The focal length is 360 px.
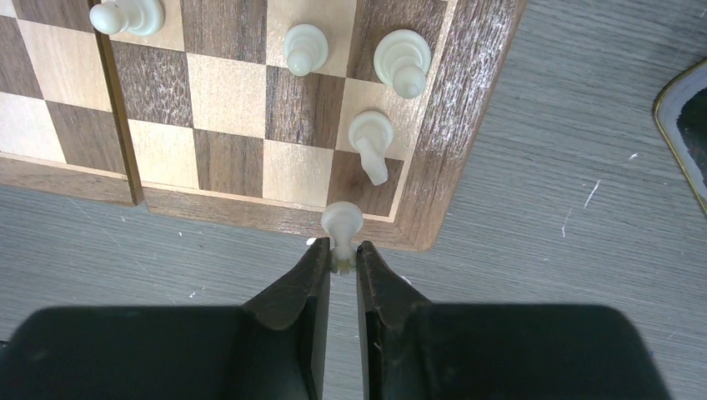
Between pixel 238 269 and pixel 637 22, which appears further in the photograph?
pixel 238 269

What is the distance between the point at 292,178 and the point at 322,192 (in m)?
0.015

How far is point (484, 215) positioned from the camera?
7.83 inches

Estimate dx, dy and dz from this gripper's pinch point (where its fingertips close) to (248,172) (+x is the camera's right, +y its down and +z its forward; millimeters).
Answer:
(-42, -32, 12)

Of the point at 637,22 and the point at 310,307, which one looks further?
the point at 637,22

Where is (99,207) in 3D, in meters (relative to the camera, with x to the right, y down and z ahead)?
(-0.149, 0.002, 0.213)

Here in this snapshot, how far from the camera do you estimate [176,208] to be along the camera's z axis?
0.572 feet

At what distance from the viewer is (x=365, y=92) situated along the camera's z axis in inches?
5.41

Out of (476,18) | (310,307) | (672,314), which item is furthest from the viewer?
(672,314)

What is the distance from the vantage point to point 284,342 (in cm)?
4.7

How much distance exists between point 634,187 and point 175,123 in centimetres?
22.2

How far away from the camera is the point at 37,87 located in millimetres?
144

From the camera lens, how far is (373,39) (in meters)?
0.126

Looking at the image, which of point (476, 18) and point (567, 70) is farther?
point (567, 70)

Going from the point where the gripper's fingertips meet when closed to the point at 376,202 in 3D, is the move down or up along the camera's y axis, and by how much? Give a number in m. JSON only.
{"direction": "up", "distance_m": 0.019}

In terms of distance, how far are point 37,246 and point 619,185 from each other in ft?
1.153

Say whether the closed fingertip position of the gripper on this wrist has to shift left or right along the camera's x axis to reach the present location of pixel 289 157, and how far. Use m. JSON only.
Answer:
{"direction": "left", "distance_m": 0.023}

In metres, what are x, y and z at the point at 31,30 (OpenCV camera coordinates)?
(-0.117, -0.064, 0.131)

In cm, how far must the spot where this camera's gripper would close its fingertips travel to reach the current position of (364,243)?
1.7

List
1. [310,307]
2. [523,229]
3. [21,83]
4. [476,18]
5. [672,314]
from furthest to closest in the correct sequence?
[672,314]
[523,229]
[21,83]
[476,18]
[310,307]

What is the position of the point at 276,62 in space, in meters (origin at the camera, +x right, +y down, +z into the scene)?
(-0.027, -0.053, 0.133)

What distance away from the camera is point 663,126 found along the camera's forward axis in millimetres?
160

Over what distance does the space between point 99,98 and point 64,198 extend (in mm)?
102

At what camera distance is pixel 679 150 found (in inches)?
6.45

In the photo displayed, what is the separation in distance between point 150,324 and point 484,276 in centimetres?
22.2

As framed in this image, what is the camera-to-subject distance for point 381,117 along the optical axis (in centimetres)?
14.0

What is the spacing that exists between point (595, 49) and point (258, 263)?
0.209 m
